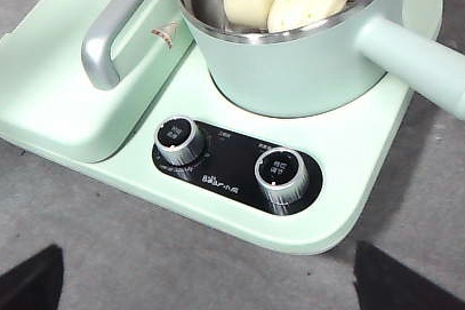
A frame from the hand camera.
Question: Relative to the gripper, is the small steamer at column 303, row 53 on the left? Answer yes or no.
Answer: no

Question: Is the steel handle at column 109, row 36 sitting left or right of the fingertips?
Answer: Left, judging by the image.

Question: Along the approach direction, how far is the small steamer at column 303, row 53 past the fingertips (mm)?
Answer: 216 millimeters in the pointing direction.

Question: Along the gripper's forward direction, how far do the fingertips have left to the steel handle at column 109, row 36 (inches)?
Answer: 11.1 inches ahead.

